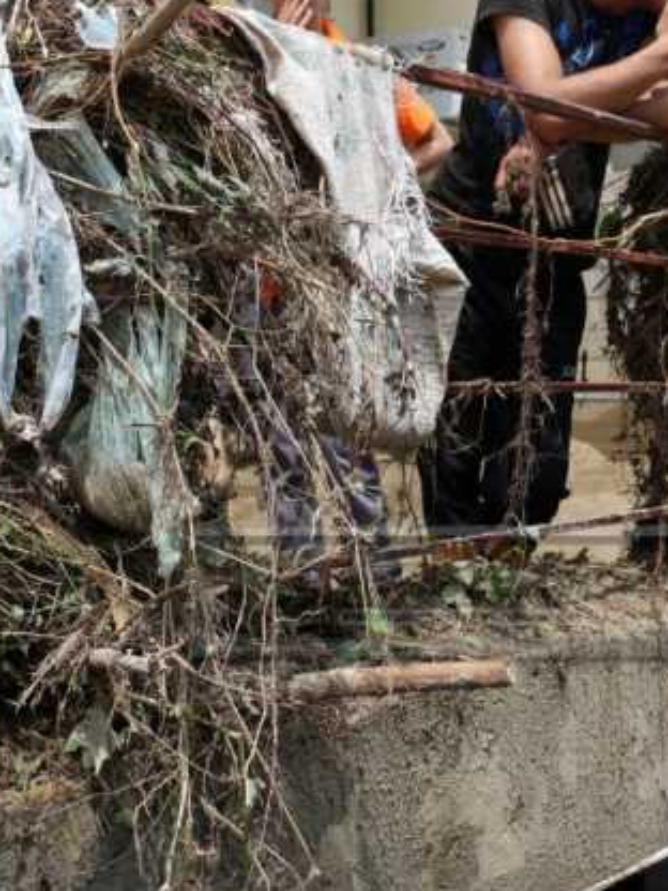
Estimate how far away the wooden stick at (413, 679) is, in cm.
234.8
